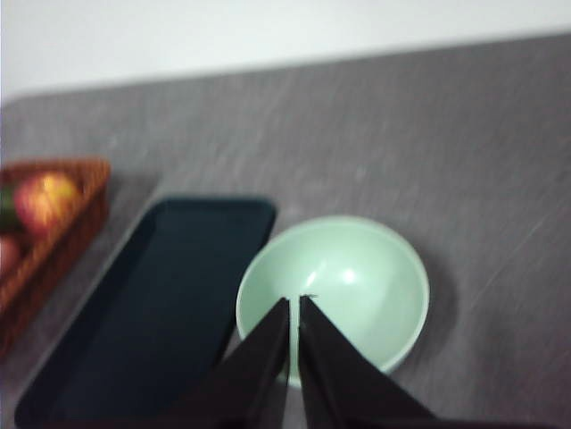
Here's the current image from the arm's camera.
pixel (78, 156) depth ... 63 cm.
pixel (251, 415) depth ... 7 cm.
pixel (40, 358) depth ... 38 cm.
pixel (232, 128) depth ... 57 cm.
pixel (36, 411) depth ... 34 cm.
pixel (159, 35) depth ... 71 cm.
